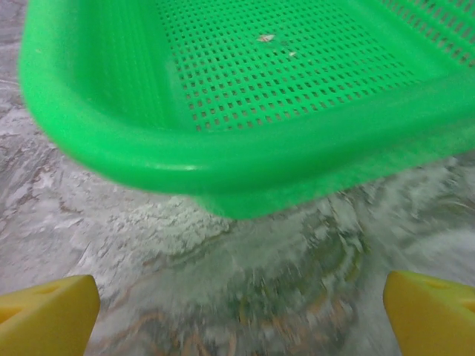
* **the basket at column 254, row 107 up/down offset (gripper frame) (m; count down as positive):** -0.03
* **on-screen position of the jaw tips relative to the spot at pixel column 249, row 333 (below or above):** above
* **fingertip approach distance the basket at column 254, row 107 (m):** 0.13
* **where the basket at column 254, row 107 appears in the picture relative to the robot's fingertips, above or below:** above
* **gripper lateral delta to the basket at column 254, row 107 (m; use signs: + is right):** 0.01
